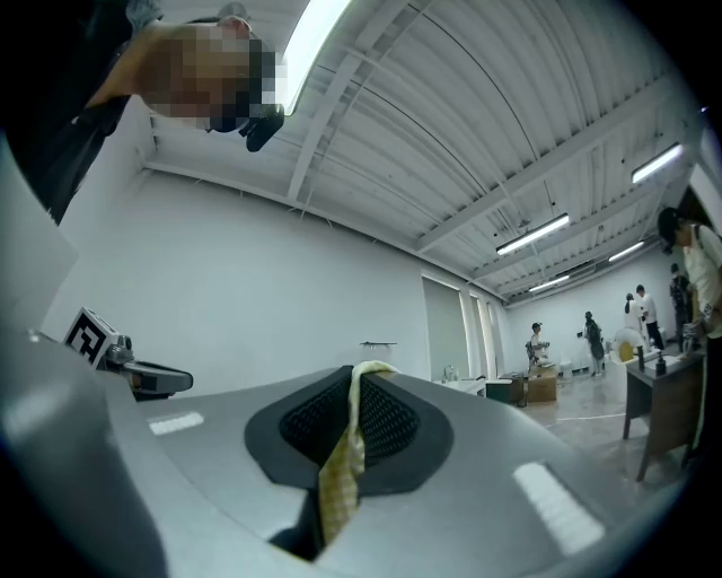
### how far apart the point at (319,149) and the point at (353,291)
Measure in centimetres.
148.5 centimetres

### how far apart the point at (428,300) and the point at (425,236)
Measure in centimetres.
100.7 centimetres

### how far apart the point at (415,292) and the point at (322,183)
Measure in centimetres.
187.6 centimetres

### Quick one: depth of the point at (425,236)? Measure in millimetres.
2393 millimetres

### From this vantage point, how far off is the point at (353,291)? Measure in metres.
1.894 metres

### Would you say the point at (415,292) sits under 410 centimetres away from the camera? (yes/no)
yes

